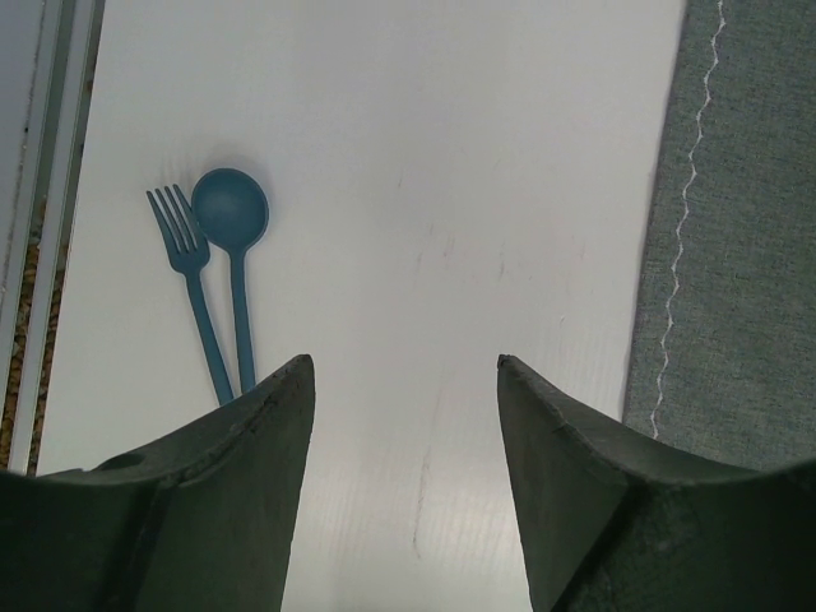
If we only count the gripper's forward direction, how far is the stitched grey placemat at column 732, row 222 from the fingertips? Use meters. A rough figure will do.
about 0.15m

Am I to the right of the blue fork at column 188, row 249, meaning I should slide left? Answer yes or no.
yes

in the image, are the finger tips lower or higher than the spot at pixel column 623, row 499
higher

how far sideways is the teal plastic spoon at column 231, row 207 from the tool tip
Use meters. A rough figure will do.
0.10m to the left

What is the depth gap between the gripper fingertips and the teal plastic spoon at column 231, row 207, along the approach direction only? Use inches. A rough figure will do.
about 5in

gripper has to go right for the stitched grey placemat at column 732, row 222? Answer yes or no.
yes

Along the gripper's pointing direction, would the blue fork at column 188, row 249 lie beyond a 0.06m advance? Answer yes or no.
yes

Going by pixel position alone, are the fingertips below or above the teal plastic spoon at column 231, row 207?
below

